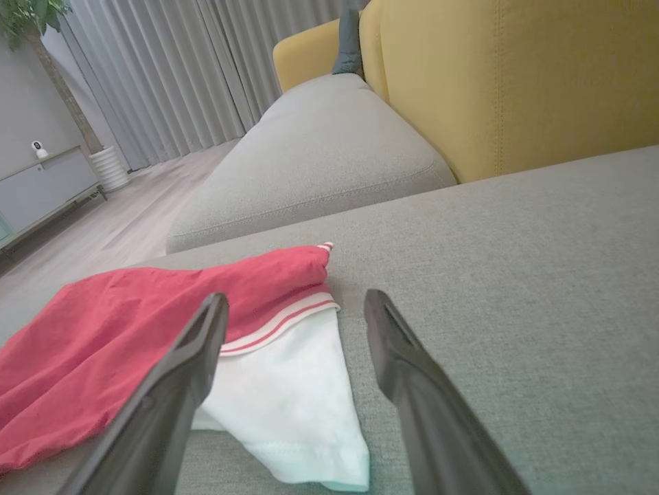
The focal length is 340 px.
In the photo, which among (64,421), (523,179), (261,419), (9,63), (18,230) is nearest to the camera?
(261,419)

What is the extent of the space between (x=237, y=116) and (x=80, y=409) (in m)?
3.77

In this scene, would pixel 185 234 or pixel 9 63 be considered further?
pixel 9 63

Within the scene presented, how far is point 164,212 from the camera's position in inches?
79.11

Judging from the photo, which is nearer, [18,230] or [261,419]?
[261,419]

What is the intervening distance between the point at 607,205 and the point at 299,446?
0.29 meters

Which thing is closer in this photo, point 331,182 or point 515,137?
point 515,137

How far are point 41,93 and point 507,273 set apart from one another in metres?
3.81

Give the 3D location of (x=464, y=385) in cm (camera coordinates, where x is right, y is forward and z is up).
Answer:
(6.7, 17.1, -6.9)

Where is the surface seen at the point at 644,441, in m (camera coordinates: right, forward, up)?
(0.125, 0.136, -0.077)

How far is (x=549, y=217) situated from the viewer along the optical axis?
28.2 cm

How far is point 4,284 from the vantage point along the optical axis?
5.557ft

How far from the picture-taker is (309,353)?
205mm

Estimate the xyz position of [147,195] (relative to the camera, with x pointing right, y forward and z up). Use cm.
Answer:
(-143.0, 255.2, 41.1)

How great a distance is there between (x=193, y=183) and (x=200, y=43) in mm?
1672

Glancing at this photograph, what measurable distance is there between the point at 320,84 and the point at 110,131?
9.138ft

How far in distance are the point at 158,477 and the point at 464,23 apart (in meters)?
0.59

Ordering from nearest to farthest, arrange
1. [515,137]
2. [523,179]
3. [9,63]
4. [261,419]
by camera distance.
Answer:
[261,419] < [523,179] < [515,137] < [9,63]

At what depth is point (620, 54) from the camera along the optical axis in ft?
1.39

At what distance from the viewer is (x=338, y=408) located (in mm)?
170

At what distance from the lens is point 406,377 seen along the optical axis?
77 millimetres

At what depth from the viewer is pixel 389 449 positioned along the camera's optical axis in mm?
152

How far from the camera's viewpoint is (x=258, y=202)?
613mm
